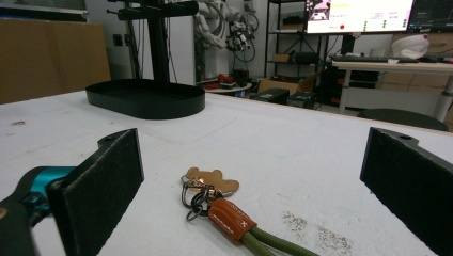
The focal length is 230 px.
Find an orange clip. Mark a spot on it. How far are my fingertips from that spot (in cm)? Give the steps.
Where the fingertips would meet: pixel (244, 145), depth ≈ 11.2 cm
Orange clip: pixel (225, 214), depth ≈ 16.8 cm
Ahead = object depth - fingertip depth = 16.8 - 11.2 = 5.6 cm
Right of the fingertips ≈ -0.9 cm
Down from the fingertips ≈ 5.5 cm
Distance = sqrt(ahead^2 + right^2 + down^2) = sqrt(5.6^2 + (-0.9)^2 + 5.5^2) = 7.9 cm
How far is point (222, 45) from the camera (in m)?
2.857
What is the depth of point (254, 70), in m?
3.412
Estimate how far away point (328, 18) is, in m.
1.510
